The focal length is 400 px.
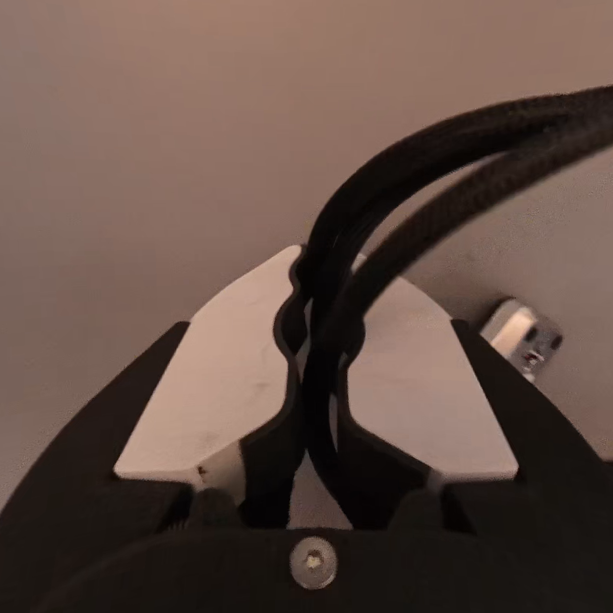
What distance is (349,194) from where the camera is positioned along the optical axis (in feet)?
0.31

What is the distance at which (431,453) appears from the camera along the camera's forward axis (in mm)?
67

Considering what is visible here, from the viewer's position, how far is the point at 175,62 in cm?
13.8

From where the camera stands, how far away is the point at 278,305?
10.0cm

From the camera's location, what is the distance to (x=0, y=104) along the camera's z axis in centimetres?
14.1

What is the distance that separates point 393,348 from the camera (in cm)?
8.7

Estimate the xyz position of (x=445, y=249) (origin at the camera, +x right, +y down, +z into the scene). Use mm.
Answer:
(62, -26, 174)

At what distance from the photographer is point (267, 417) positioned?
0.07m

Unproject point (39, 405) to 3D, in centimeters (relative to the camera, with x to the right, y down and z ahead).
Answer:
(-12.1, 4.4, 19.6)

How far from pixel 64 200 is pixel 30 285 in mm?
40

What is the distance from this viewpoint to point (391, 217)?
16.4cm

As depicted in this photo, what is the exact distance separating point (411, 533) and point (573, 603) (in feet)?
0.06

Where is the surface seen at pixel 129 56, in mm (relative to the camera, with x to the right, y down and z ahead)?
(-60, -87, 137)

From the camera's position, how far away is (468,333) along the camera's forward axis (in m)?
0.09
